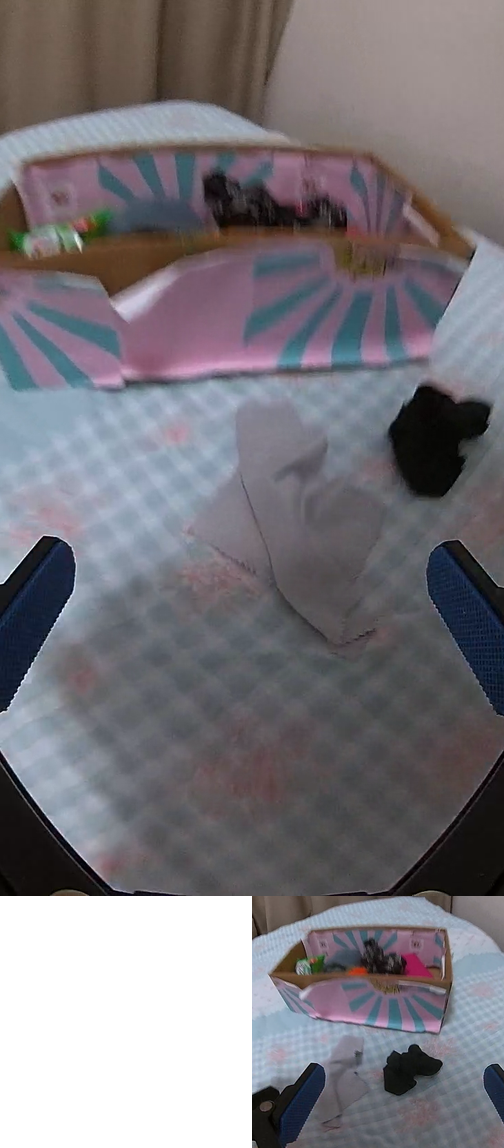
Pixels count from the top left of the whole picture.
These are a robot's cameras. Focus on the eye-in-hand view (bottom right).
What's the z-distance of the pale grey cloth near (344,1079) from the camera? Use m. 0.259
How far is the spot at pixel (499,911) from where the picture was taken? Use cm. 51.6
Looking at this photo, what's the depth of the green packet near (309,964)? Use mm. 336
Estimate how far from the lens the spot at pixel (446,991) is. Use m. 0.230
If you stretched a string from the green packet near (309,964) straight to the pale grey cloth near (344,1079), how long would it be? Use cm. 22.2
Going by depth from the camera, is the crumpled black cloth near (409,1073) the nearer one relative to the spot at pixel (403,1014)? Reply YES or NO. YES
